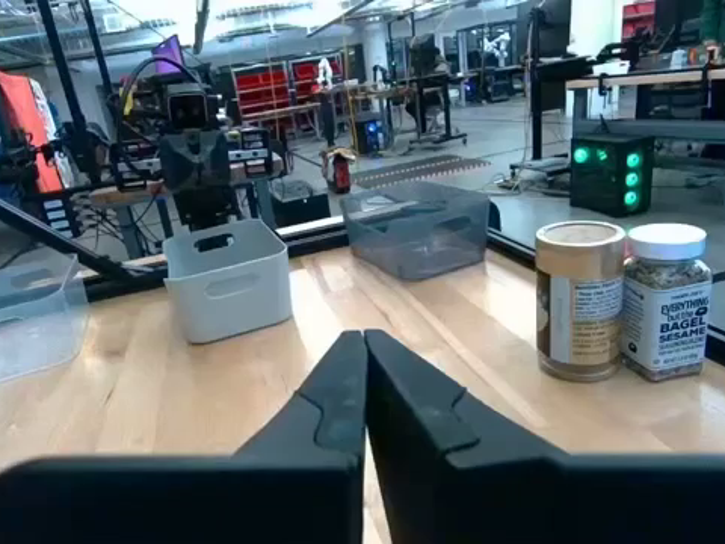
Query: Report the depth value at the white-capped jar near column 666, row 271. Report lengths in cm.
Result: The depth is 33cm.
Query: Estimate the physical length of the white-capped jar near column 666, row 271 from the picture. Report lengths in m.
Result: About 0.11m.
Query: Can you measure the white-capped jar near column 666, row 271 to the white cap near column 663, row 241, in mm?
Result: 22mm
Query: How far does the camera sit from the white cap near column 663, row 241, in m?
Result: Close to 0.32m.
